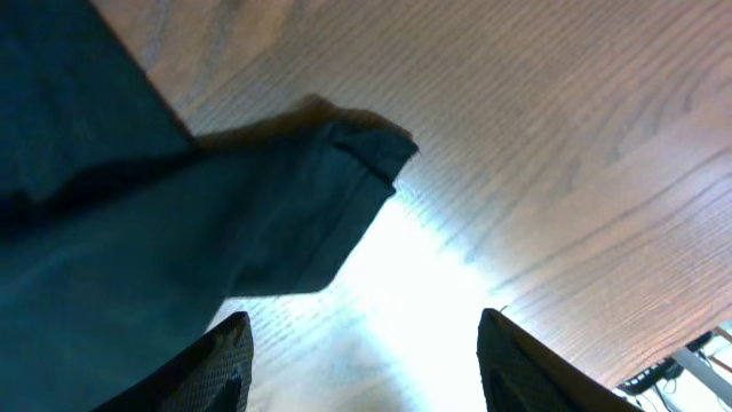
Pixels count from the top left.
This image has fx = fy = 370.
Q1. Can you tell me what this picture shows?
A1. A dark piece of fabric lies on a wood-grain surface with a bright patch of glare, and two black gripper fingers reach in from the bottom edge.

Q2. find the forward offset of the point at (332, 196) from the fingertips along the approach axis
A2. 4.5 inches

Q3. For alignment with the point at (332, 196), what lateral step should the arm take?
A3. 0.7 inches left

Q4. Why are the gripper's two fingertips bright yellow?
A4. They aren't yellow; they're black.

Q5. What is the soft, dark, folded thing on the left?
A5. A piece of dark cloth

